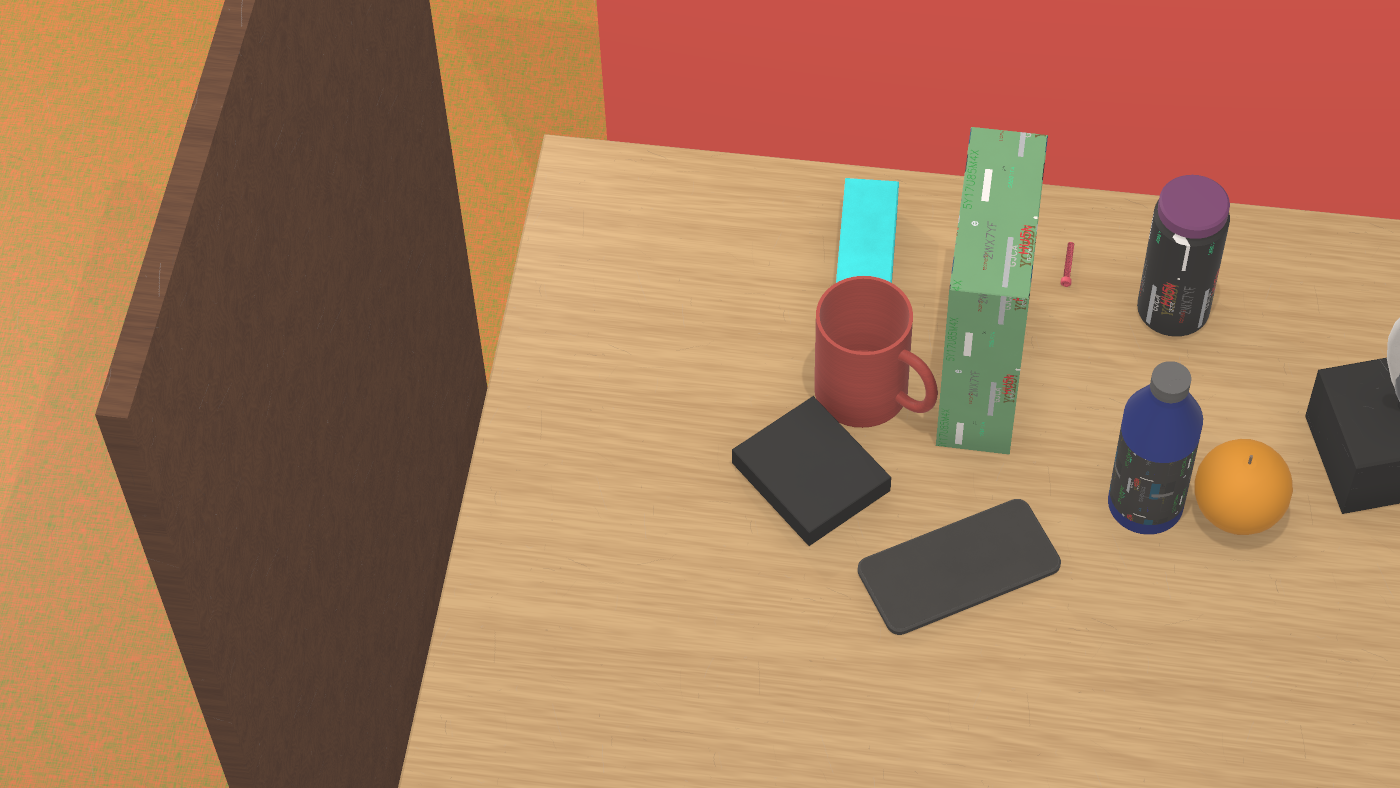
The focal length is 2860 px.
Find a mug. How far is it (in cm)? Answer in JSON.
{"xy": [867, 375], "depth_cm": 230.7}
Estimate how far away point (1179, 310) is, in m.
2.38
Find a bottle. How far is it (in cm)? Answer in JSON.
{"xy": [1156, 452], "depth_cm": 220.7}
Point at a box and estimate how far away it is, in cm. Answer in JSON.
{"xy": [990, 289], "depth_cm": 217.4}
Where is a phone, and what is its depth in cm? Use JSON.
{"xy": [958, 566], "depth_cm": 228.5}
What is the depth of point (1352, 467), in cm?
226.4
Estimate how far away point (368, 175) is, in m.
2.28
